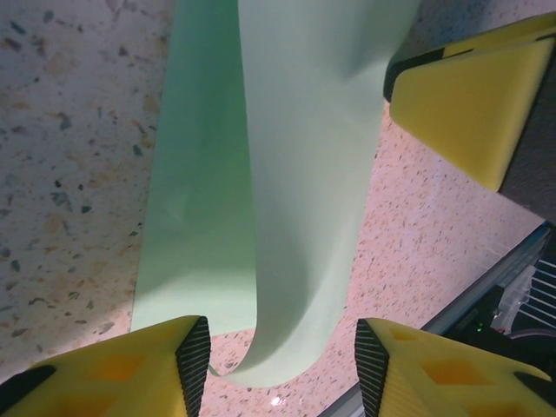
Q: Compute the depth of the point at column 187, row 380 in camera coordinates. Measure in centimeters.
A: 7.8 centimeters
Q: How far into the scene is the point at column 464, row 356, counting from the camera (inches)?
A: 2.7 inches
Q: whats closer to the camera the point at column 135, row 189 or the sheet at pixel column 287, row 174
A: the point at column 135, row 189
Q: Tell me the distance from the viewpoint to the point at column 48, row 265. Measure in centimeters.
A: 8.2 centimeters
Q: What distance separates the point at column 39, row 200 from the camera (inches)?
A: 3.0 inches
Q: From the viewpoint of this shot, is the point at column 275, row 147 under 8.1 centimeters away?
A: nope
